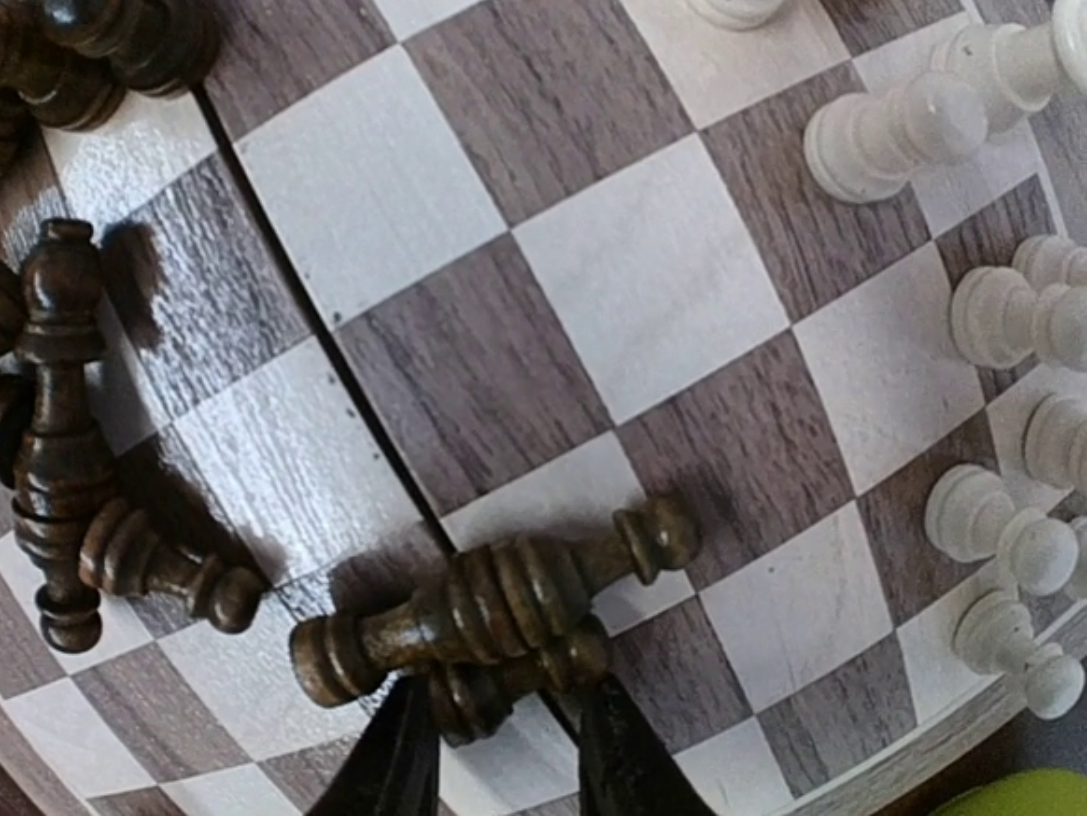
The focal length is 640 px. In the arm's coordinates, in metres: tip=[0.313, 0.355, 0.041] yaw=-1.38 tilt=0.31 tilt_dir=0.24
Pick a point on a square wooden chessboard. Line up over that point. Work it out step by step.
Square wooden chessboard: pixel (482, 260)
Spot straight below the gripper: (509, 702)
Error right in the image: about -0.003 m
Error up in the image: about 0.069 m
Image right, in the arm's axes = (cos(yaw), sin(yaw)) = (cos(-1.38), sin(-1.38)) = (0.190, -0.982)
Image up, in the arm's axes = (-sin(yaw), cos(yaw)) = (0.982, 0.190)
Move = error right * image right + error up * image up = -0.003 * (0.190, -0.982) + 0.069 * (0.982, 0.190) = (0.067, 0.016) m
New position = tip + move = (0.313, 0.355) + (0.067, 0.016) = (0.380, 0.371) m
Length of the move = sqrt(0.067^2 + 0.016^2) = 0.069 m
Lined up already (within 0.02 m)? 0.069 >= 0.02, so no
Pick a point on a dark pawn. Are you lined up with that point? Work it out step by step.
Dark pawn: pixel (159, 42)
Spot straight below the gripper: (509, 702)
Error right in the image: about -0.045 m
Error up in the image: about 0.100 m
Image right, in the arm's axes = (cos(yaw), sin(yaw)) = (cos(-1.38), sin(-1.38)) = (0.190, -0.982)
Image up, in the arm's axes = (-sin(yaw), cos(yaw)) = (0.982, 0.190)
Move = error right * image right + error up * image up = -0.045 * (0.190, -0.982) + 0.100 * (0.982, 0.190) = (0.090, 0.063) m
New position = tip + move = (0.313, 0.355) + (0.090, 0.063) = (0.403, 0.418) m
Length of the move = sqrt(0.090^2 + 0.063^2) = 0.110 m
Lined up (within 0.02 m)? 0.110 >= 0.02, so no
